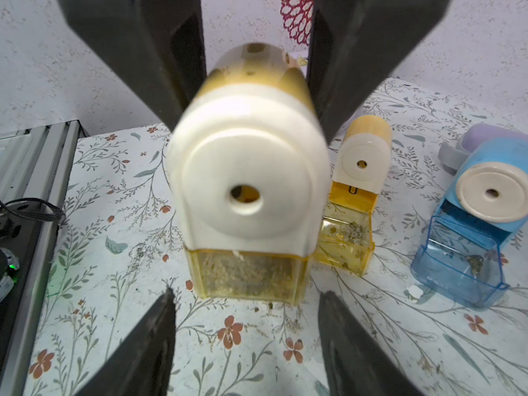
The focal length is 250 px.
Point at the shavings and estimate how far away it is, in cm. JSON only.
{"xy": [234, 269], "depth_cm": 9.1}
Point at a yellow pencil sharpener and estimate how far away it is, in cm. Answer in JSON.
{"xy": [248, 164], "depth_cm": 6.2}
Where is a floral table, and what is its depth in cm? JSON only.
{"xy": [124, 195], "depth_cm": 29.9}
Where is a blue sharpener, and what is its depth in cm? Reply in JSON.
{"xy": [499, 184], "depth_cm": 20.3}
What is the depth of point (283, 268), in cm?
9.0
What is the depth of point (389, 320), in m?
0.19
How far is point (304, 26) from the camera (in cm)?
54.3
